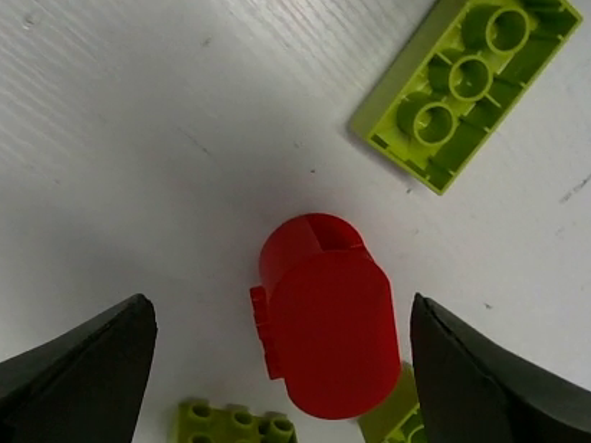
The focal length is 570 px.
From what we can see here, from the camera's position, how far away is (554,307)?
0.735ft

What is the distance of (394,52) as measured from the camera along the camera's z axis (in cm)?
17.6

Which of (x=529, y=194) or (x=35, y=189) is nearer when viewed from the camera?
(x=35, y=189)

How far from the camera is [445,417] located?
110mm

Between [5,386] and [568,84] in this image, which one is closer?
[5,386]

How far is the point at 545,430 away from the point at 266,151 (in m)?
0.132

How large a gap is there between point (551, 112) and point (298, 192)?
9.1cm

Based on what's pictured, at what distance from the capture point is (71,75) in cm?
16.5

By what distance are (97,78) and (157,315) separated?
3.22 inches

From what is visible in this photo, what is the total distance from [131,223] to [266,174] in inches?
1.84

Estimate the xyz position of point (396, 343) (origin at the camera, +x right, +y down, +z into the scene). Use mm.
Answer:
(32, 39, 180)

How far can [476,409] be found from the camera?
0.090 m

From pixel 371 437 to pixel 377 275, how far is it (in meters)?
0.081

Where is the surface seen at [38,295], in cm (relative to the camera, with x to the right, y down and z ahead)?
(-8.6, 2.5, 18.8)

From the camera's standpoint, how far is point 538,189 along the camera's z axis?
20.2 cm

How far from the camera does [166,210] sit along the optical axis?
18.4 cm

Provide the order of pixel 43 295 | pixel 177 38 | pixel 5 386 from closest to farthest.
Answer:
pixel 5 386 → pixel 177 38 → pixel 43 295

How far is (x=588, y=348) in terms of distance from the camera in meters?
0.236

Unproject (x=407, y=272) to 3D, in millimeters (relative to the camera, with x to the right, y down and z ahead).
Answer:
(41, 19, 207)

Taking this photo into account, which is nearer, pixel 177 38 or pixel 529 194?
pixel 177 38

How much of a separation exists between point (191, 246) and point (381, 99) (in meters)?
0.078

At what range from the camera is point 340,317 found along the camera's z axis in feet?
0.560

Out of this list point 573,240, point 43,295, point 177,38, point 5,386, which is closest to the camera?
point 5,386
